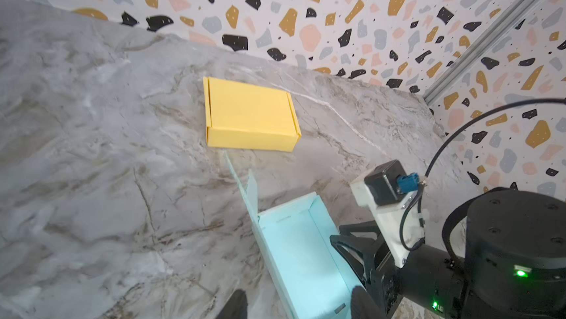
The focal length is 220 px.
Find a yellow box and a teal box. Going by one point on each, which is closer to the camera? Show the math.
Yellow box: at (251, 114), depth ≈ 36.3 cm
Teal box: at (314, 278), depth ≈ 31.7 cm
Compare the depths: 31.7 < 36.3
Closer to the camera: teal box
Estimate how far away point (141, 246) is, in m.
0.260
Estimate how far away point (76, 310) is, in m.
0.216
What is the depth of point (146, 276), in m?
0.249
